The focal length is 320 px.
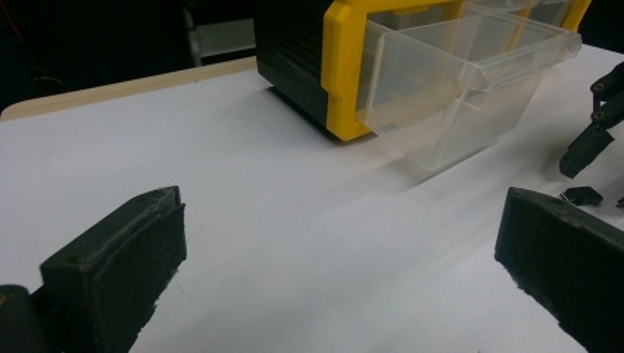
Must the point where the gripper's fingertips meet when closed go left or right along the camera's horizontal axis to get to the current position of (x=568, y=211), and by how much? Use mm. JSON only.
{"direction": "right", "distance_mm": 47}

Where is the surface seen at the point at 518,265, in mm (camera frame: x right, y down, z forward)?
(51, 22, 79)

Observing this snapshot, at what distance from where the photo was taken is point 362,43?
0.227 metres

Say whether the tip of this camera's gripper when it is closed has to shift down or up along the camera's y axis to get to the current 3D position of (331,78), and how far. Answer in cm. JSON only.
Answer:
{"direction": "up", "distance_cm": 8.1}

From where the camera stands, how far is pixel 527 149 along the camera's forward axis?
0.964ft

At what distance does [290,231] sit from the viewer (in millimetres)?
215

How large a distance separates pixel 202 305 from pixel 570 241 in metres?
0.168

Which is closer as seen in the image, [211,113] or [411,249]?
[411,249]

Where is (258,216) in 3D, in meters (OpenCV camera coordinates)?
(-0.038, 0.028, 0.225)

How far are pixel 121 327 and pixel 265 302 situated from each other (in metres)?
0.122

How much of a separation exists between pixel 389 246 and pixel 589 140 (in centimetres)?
17.2

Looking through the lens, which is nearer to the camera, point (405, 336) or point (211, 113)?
point (405, 336)

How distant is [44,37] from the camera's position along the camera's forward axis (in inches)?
47.62

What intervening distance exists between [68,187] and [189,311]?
0.502 feet

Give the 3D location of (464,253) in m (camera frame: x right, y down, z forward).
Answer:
(0.097, 0.049, 0.204)

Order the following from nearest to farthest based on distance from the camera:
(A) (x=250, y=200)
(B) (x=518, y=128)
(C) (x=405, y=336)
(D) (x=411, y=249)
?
(C) (x=405, y=336)
(D) (x=411, y=249)
(A) (x=250, y=200)
(B) (x=518, y=128)

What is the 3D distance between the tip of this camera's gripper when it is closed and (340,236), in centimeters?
10.5

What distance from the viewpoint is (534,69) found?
194 millimetres

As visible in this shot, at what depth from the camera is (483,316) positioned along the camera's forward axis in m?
0.172

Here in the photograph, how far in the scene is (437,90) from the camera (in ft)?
0.647

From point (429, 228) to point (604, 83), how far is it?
0.568ft

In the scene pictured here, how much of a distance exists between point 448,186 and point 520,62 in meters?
0.101

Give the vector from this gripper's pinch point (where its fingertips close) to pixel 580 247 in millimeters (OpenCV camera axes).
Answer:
(44, 7, -50)

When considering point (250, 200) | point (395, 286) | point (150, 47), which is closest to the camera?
point (395, 286)

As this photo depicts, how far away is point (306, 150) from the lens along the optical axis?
28.4 cm

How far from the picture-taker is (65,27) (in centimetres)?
123.0
